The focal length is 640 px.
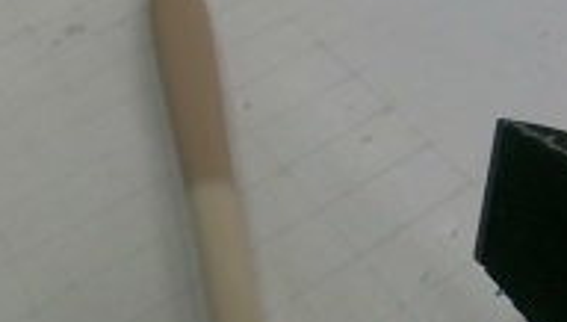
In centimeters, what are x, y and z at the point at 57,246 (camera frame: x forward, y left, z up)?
(20.2, 7.4, -2.8)

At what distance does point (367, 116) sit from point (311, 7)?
6.0cm

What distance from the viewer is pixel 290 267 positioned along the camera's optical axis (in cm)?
20.6

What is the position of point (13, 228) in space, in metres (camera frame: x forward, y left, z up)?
(0.205, 0.090, -0.023)

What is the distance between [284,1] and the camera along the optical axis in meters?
0.27

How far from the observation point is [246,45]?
0.26 metres

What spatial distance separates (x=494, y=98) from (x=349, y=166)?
0.06 meters

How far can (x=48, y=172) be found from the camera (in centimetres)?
21.8

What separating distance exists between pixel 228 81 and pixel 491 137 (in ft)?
0.31

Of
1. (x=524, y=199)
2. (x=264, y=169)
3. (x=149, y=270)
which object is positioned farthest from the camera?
(x=264, y=169)

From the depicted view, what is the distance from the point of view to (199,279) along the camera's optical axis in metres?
0.20

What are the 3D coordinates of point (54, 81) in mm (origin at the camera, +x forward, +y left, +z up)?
(243, 90, 32)

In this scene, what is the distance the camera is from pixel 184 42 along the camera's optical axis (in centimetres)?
24.2

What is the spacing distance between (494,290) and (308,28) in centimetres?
12.0

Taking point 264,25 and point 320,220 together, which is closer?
point 320,220

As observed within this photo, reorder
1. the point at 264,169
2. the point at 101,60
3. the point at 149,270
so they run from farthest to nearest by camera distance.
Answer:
the point at 101,60 → the point at 264,169 → the point at 149,270

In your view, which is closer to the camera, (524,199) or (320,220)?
(524,199)

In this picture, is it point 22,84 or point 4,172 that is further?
point 22,84

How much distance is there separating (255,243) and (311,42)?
0.302ft

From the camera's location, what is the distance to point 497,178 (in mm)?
102

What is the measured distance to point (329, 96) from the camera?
0.25 m

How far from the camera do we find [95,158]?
0.22 m

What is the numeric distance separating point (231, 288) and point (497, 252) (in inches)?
4.24
